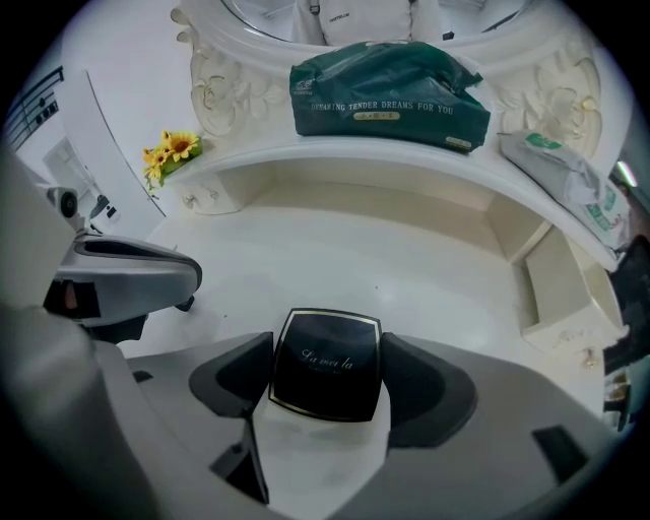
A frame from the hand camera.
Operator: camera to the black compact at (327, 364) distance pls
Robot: ~92 millimeters
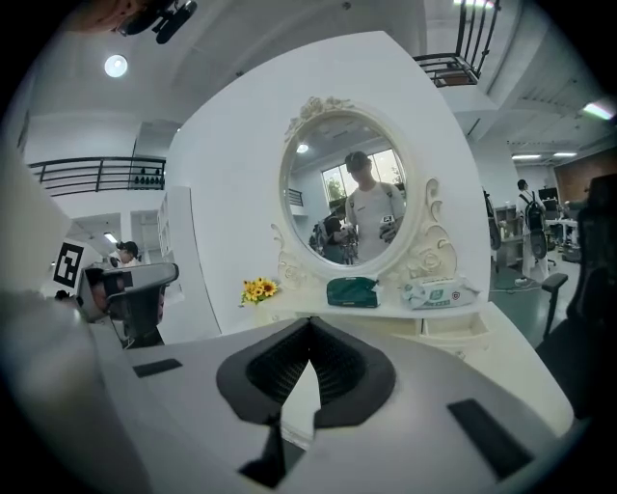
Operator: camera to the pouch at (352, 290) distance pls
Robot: ~404 millimeters
